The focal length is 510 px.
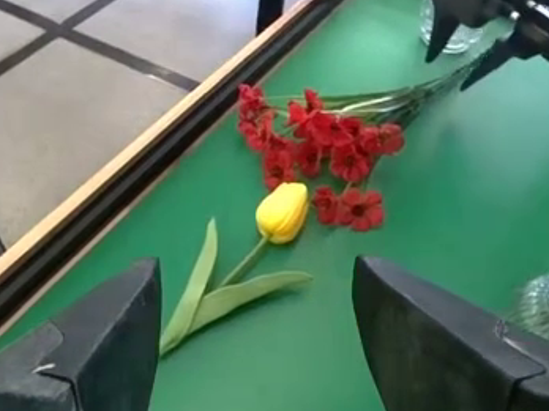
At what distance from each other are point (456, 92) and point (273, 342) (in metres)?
0.350

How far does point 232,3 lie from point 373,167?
80.24 inches

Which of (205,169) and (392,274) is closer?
(392,274)

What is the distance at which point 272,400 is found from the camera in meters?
0.325

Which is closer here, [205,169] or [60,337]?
[60,337]

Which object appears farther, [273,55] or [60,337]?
[273,55]

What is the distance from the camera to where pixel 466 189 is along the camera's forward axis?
1.525ft

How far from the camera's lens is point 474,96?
554 millimetres

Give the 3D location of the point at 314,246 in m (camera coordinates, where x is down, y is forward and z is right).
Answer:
(0.032, 0.407, 0.029)

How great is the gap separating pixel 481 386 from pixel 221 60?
2.009m

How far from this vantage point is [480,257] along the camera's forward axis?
418 millimetres

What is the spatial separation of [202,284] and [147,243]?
0.063m

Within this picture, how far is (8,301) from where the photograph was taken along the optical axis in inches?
13.15

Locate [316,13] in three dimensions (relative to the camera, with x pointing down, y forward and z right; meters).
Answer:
(-0.231, 0.615, 0.048)

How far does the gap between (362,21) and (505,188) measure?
28.0 cm

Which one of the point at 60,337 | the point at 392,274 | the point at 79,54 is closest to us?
the point at 60,337

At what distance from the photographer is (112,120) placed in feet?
5.588

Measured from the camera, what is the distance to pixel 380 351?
0.095 meters

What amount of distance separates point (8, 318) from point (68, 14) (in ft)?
6.994

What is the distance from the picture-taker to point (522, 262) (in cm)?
41.9

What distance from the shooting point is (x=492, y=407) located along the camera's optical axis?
6.6cm

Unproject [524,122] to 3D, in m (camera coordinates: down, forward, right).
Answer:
(-0.083, 0.534, 0.244)

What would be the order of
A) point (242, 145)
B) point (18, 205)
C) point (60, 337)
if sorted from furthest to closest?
point (18, 205)
point (242, 145)
point (60, 337)
